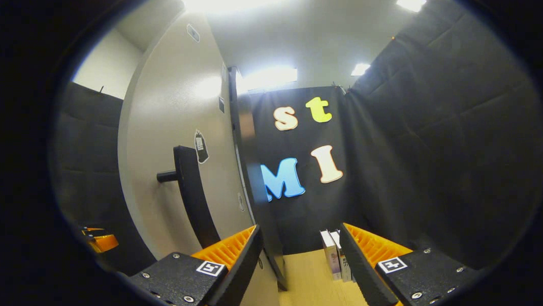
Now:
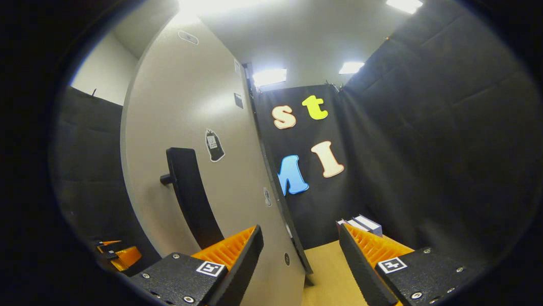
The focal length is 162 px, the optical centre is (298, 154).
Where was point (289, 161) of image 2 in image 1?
[287, 164]
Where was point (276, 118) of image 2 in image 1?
[277, 120]
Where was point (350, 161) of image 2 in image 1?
[350, 167]
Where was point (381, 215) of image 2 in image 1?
[376, 224]
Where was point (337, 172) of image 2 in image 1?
[335, 178]
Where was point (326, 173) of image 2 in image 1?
[323, 179]
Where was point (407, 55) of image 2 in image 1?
[413, 56]
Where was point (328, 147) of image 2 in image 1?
[328, 152]
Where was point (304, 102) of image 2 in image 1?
[307, 104]
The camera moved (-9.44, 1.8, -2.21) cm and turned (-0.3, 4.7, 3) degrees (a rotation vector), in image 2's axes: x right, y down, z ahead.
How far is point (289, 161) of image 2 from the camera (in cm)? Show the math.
Match in image 1: (287, 164)
Lens distortion: small
With the camera's turn undone = (287, 164) rotated by (0.3, -4.7, -3) degrees = (274, 164)
Shift in x = 274 - 289 = -15 px
Pixels from centre = 274 - 298 = -24 px
Depth = (focal length * move right - pixels from centre * move ahead) / shift = (162 * (-9.44) - (-24) * (-2.21)) / (-15) = (-1529.28 - 53.04) / (-15) = -1582.32 / (-15) = 105.5 cm
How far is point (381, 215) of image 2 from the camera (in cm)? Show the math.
Match in image 1: (376, 224)
Lens distortion: too large to triangulate
Depth ≈ 85.5 cm
